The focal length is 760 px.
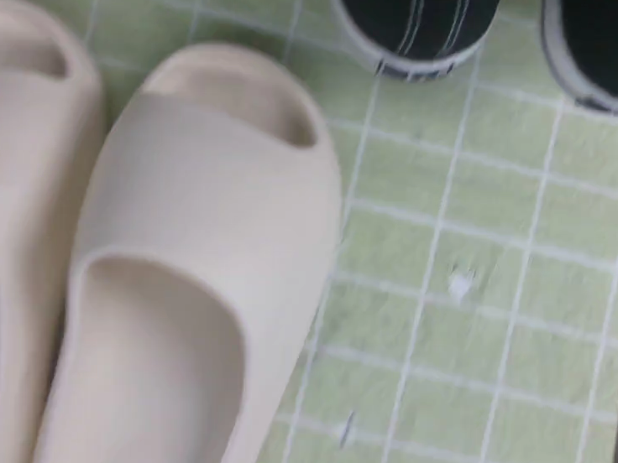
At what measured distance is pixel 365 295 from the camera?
381 millimetres

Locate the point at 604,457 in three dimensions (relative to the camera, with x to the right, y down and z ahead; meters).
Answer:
(0.149, 0.114, 0.372)

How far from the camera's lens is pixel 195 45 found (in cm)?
36.8

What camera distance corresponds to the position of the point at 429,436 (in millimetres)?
374

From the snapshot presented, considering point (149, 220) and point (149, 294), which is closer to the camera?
point (149, 220)

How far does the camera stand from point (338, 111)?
0.39m

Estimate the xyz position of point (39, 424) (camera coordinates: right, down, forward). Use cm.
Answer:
(-12.1, 8.7, 34.9)

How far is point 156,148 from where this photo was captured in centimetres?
31.8

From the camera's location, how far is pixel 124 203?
0.30 m

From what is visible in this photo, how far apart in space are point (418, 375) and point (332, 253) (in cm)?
7.5

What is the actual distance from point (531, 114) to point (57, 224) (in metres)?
0.24

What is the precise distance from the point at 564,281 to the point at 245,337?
0.17 m

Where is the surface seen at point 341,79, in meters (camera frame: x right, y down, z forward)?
(0.017, -0.078, 0.390)

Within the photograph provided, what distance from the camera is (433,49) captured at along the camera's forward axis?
287 millimetres

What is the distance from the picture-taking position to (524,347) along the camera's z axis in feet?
1.24

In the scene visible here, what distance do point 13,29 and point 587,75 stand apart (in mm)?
266

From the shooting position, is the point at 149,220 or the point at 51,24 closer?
the point at 149,220

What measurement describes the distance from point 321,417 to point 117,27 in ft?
0.72

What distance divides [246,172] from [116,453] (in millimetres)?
145

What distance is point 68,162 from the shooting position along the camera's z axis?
0.34 m
